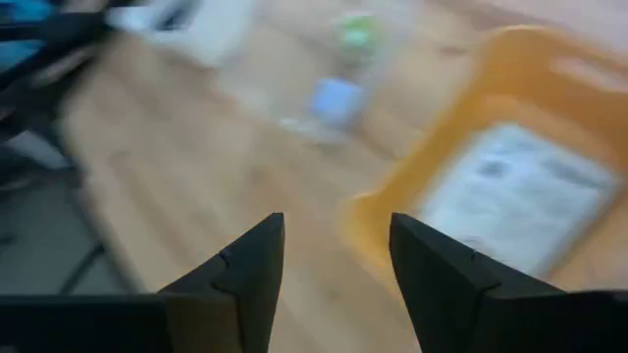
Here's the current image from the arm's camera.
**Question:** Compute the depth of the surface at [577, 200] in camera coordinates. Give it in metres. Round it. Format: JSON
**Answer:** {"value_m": 0.25}

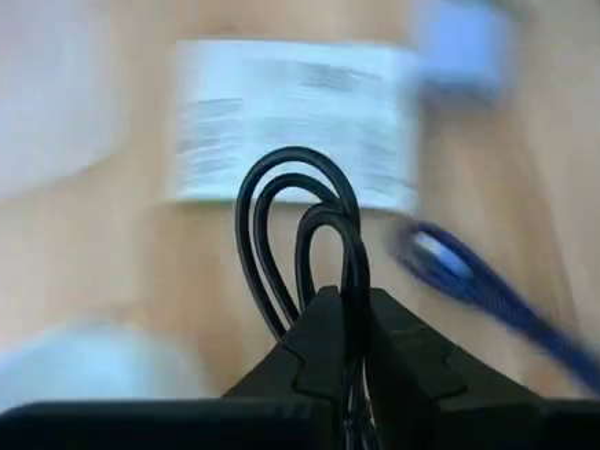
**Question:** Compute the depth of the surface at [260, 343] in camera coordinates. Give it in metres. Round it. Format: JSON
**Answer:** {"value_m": 0.23}

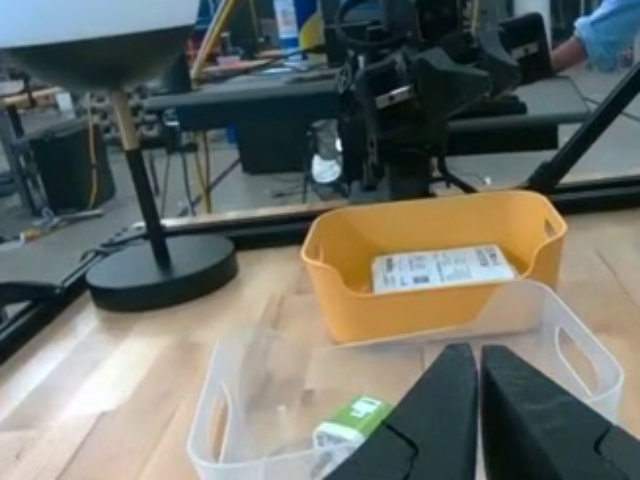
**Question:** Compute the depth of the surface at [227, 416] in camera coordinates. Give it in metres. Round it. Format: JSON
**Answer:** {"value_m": 0.39}

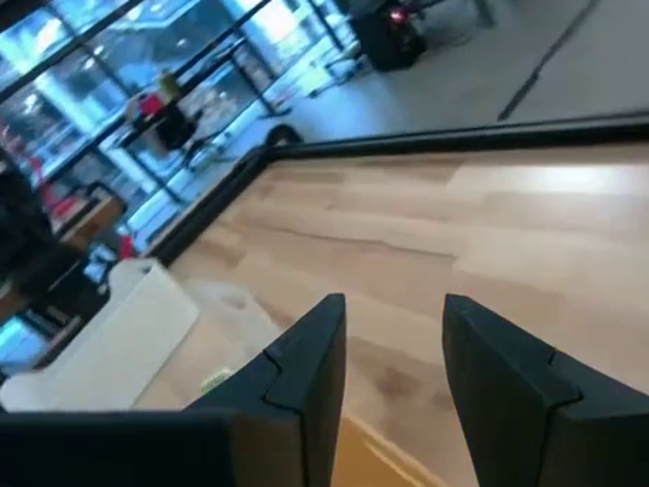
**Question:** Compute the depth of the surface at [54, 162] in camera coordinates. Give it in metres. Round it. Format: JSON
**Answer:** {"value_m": 4.27}

